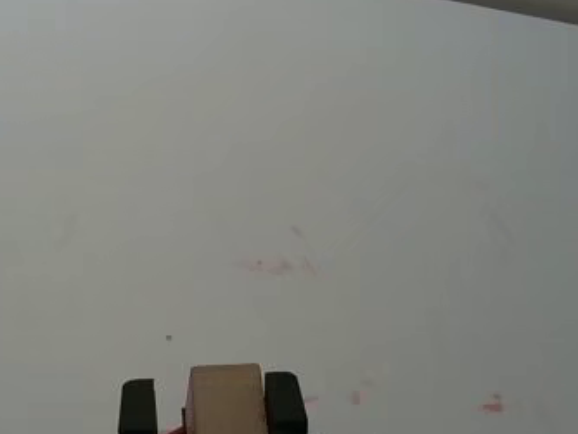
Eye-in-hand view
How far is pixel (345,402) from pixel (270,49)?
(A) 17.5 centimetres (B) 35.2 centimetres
(A)

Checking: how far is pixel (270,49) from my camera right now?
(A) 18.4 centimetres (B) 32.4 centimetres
(B)

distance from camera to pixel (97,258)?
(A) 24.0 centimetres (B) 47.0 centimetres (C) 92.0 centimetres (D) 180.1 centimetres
(A)

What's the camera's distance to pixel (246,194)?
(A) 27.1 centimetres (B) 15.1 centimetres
(A)

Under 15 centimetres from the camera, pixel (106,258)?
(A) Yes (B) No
(B)

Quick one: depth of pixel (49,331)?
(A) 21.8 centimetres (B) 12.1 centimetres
(A)

